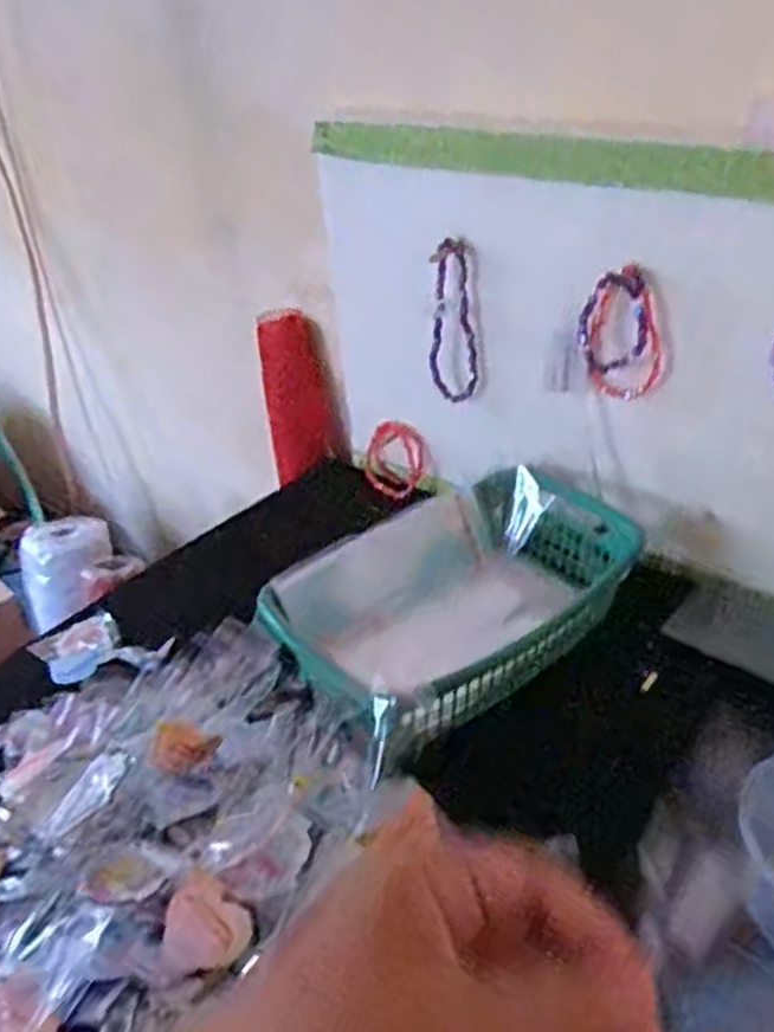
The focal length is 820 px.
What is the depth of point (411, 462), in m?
0.719
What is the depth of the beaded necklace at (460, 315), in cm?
61.8
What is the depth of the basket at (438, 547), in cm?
55.2
